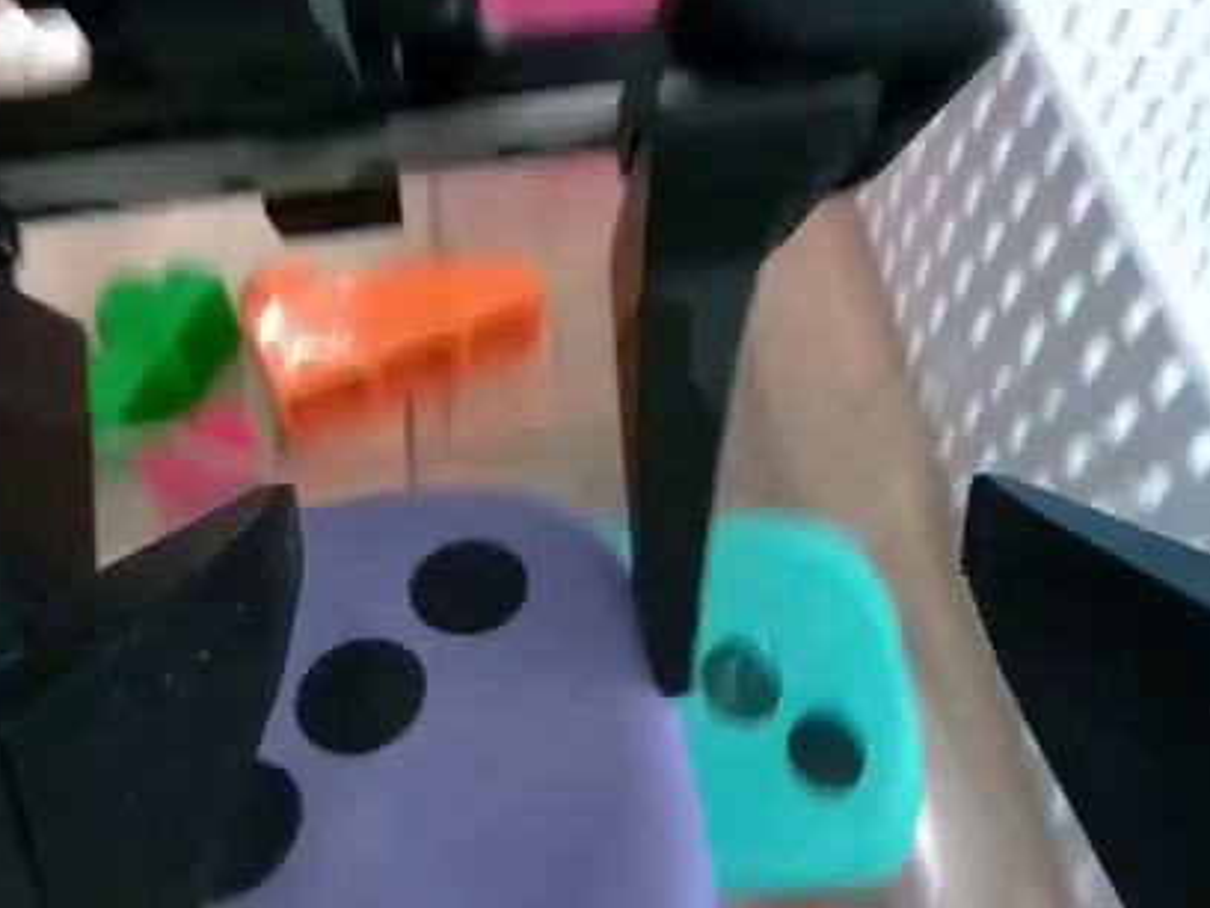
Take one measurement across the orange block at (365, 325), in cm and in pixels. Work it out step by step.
Physical span ≈ 9.5 cm
Opposite edges: (263, 358), (535, 273)
Apparent span = √((535 − 263)² + (358 − 273)²) = 285 px
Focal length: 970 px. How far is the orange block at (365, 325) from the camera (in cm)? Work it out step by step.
Depth = focal length × physical span ÷ apparent span = 970 × 9.5 ÷ 285 = 32.3 cm
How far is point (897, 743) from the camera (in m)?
0.210
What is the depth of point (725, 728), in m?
0.209
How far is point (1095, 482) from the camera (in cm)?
26.7
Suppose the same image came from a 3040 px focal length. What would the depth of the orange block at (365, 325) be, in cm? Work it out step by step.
Depth = focal length × physical span ÷ apparent span = 3040 × 9.5 ÷ 285 = 101.3 cm
